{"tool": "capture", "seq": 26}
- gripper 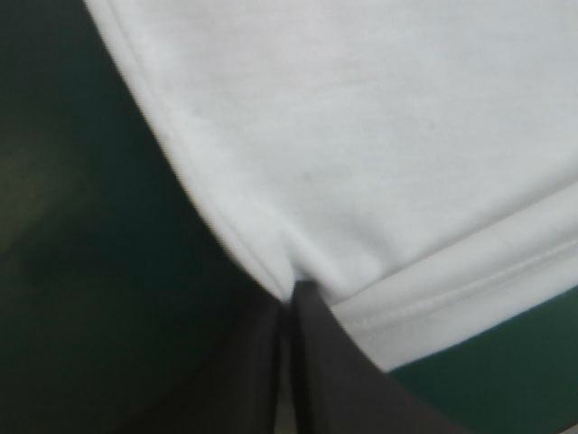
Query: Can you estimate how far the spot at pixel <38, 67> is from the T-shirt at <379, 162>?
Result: I'd say 78 millimetres.
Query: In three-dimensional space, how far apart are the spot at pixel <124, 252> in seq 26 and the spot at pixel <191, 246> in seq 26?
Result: Best guess: 15 millimetres.
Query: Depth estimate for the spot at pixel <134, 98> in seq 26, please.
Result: That's 96 millimetres.
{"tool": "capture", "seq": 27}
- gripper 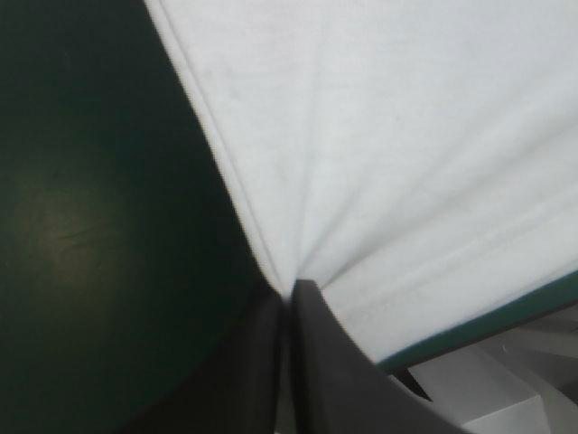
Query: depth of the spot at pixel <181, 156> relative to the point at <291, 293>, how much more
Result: I'd say 70 millimetres.
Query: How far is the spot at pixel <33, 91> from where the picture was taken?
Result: 169 millimetres from the camera.
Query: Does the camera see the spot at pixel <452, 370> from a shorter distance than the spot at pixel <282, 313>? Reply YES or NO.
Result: NO
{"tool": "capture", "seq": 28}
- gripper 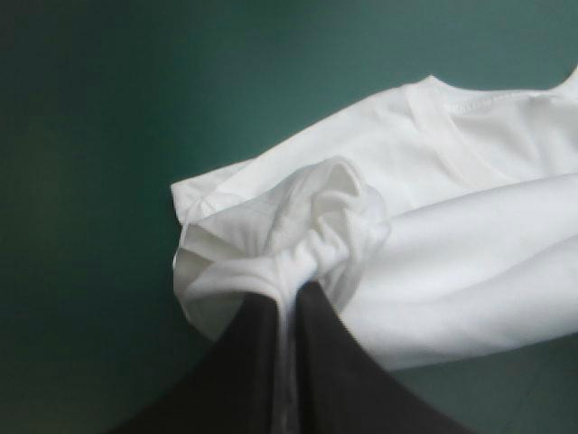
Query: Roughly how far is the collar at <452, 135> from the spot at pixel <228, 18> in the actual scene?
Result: Approximately 197 millimetres.
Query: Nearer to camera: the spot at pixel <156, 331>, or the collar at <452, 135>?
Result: The spot at pixel <156, 331>, it seems.
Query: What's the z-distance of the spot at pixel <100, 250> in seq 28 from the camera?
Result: It's about 283 millimetres away.
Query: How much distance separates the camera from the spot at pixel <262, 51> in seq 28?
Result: I'd say 350 millimetres.
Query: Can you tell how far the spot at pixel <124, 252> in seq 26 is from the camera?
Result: Roughly 104 millimetres.
